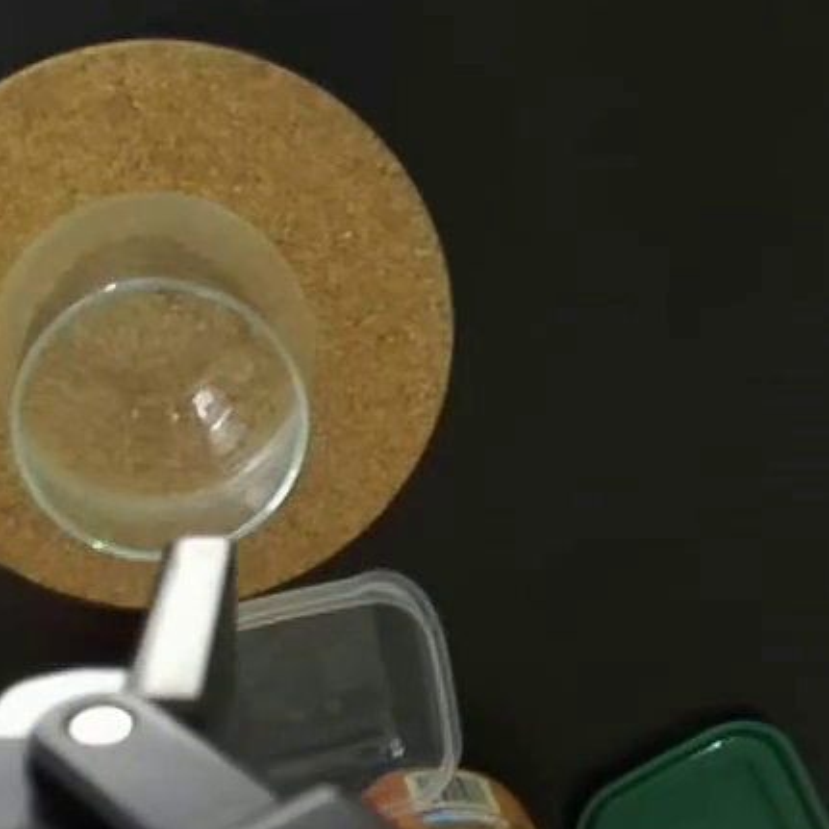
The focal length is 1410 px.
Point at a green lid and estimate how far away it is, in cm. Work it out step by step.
Pixel: (703, 828)
Opposite edges: (589, 802), (823, 814)
Size in the image = √((823 - 589)² + (814 - 802)²) = 234 px
Actual size ≈ 9.3 cm
Depth = focal length × actual size / size in the image = 1410 × 9.3 / 234 = 56.0 cm
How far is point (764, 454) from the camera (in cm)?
49.2
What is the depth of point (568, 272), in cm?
46.0
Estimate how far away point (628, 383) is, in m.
0.476
